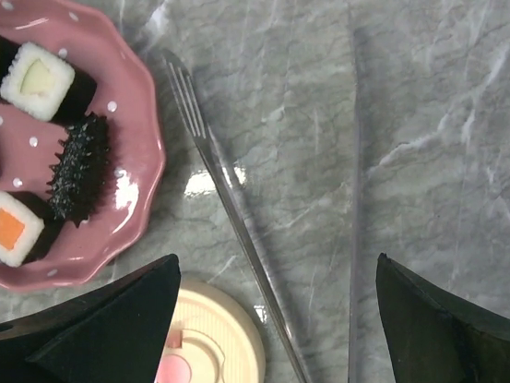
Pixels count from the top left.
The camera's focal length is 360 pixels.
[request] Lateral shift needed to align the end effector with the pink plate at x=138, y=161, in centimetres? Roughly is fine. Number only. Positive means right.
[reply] -10
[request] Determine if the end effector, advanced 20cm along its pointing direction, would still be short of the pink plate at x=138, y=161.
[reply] No.
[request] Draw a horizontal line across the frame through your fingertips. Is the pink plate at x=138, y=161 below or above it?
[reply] Above.
